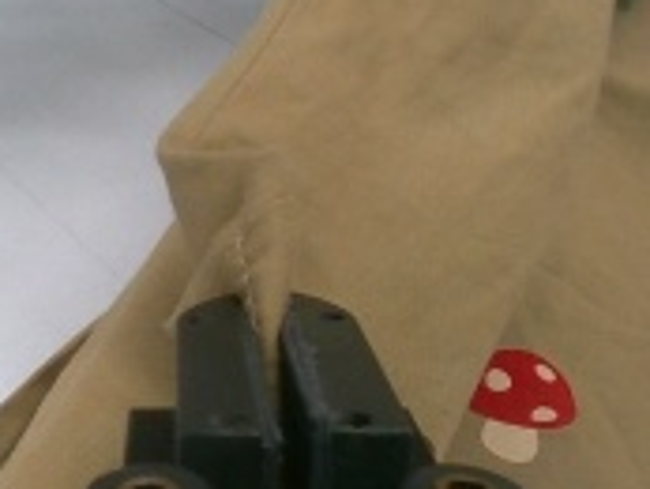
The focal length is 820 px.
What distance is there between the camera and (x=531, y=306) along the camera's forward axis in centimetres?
20.6

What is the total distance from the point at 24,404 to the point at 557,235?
0.459 feet

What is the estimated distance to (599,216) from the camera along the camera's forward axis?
0.227m

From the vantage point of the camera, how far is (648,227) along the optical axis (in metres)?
0.225

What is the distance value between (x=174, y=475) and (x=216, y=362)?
0.070ft

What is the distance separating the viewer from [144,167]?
0.824ft

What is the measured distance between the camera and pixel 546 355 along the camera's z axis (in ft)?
0.648

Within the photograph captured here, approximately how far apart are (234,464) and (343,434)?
11 mm

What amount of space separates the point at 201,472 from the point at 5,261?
0.558 feet

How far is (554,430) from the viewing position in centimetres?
18.7

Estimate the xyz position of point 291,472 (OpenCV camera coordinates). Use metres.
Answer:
(-0.004, 0.024, 0.084)

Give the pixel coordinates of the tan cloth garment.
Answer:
[557, 148]

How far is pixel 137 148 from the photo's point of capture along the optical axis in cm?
25.7

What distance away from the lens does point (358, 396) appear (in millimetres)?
83

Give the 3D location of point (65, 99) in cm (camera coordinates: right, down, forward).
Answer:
(-8.9, -5.0, 27.6)
